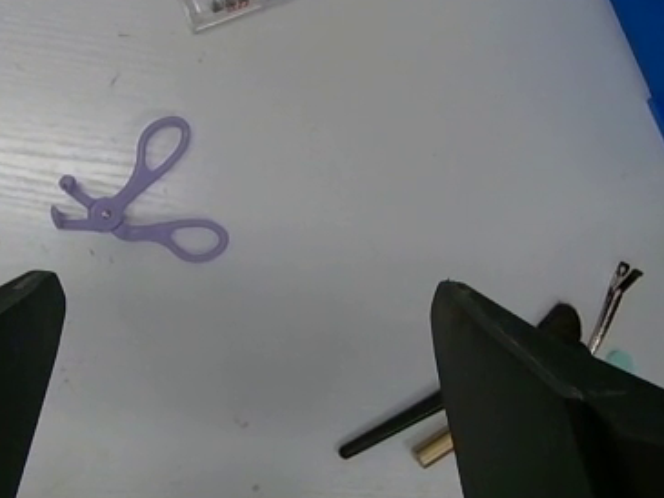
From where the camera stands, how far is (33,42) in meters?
0.38

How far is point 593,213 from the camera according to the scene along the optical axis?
48.3cm

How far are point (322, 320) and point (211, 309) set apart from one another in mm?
67

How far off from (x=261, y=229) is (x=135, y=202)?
7.4 centimetres

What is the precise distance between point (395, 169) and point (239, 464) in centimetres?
19.9

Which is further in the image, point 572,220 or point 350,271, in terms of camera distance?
point 572,220

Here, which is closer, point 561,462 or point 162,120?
point 561,462

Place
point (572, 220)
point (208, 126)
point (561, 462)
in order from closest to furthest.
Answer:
point (561, 462)
point (208, 126)
point (572, 220)

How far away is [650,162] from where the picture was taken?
494 mm

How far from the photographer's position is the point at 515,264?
0.47 meters

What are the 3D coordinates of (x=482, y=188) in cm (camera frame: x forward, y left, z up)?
(46.0, -9.4, 3.9)

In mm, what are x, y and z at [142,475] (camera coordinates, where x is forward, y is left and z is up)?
(407, 109, -129)

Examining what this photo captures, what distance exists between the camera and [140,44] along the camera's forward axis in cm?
39.5

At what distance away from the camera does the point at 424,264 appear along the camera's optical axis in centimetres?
45.1

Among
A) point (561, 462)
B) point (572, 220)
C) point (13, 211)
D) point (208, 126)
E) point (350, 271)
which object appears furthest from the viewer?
point (572, 220)

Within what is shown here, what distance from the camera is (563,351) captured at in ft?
0.35

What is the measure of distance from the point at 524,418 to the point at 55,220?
336 millimetres

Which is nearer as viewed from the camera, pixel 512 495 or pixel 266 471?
pixel 512 495

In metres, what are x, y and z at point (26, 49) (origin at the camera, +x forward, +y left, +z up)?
(0.378, 0.169, 0.110)

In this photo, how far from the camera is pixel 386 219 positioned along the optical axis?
0.44m

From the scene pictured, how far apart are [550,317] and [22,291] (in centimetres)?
40.0

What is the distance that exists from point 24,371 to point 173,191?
285 mm

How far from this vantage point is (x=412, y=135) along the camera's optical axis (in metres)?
0.45
